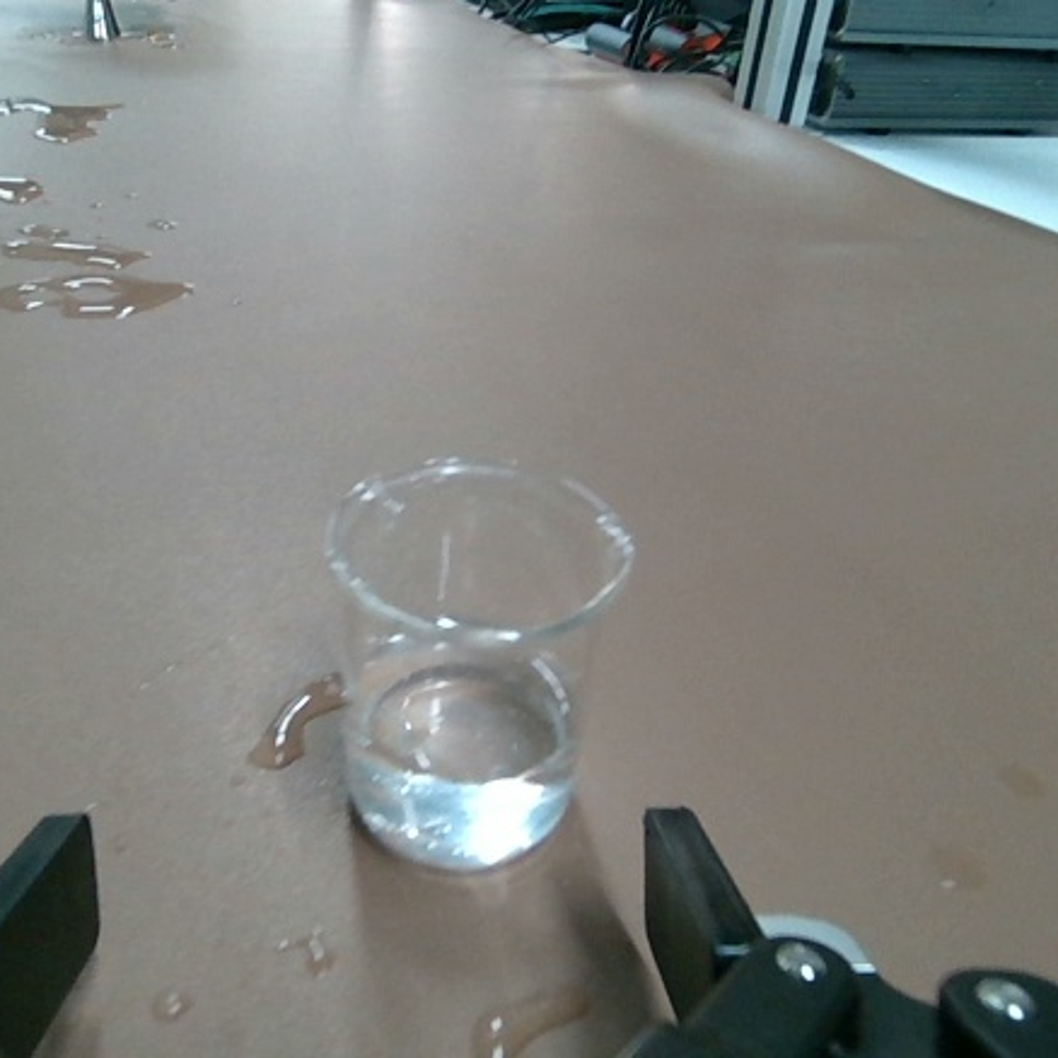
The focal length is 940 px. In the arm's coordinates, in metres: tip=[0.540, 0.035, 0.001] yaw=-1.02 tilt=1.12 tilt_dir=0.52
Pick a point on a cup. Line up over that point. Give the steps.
Cup: pixel (481, 573)
Going straight down, the gripper lands at: (372, 864)
Error right in the picture ≈ 0.025 m
Error up in the picture ≈ 0.086 m
Picture right, in the arm's axes = (cos(yaw), sin(yaw)) = (cos(-1.02), sin(-1.02)) = (0.523, -0.852)
Picture up, in the arm's axes = (-sin(yaw), cos(yaw)) = (0.852, 0.523)
Move = error right * picture right + error up * picture up = 0.025 * (0.523, -0.852) + 0.086 * (0.852, 0.523) = (0.086, 0.024) m
Goal = tip + move = (0.540, 0.035) + (0.086, 0.024) = (0.626, 0.059) m
Length of the move = sqrt(0.086^2 + 0.024^2) = 0.089 m
Lined up already (within 0.02 m)? 0.089 >= 0.02, so no
